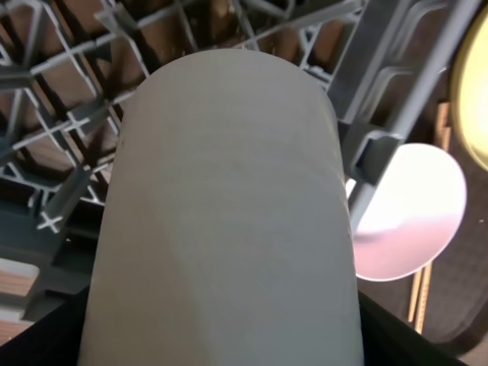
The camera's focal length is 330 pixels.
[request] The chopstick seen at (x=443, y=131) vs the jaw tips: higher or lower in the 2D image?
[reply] higher
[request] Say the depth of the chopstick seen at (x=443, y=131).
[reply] 29.7 cm
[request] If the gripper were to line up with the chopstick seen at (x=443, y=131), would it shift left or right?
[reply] right
